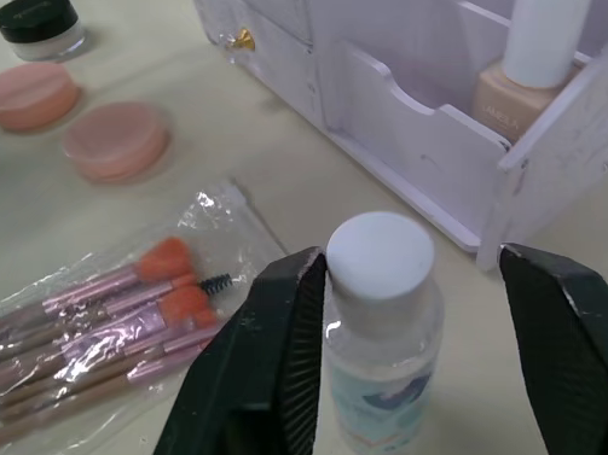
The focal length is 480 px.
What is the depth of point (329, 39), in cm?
21.9
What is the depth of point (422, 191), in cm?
22.6
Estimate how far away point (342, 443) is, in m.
0.170
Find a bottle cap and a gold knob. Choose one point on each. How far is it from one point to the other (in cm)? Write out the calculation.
Bottle cap: pixel (380, 252), depth ≈ 9.3 cm
Gold knob: pixel (243, 41), depth ≈ 28.1 cm
Gap across the image ≈ 13.6 cm
Depth gap = 28.1 − 9.3 = 18.8 cm
Straight-line distance = √(gap across the image² + depth gap²) = √(13.6² + 18.8²) = 23.2 cm
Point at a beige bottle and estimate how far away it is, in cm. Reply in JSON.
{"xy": [517, 86], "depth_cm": 17.6}
